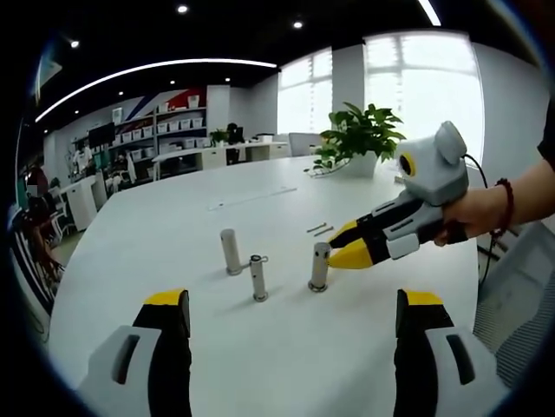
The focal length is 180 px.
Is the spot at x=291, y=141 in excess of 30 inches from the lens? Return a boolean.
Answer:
True
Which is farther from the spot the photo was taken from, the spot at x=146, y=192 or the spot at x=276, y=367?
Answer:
The spot at x=146, y=192.
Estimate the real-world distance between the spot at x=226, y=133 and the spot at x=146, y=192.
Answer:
116.0 inches.
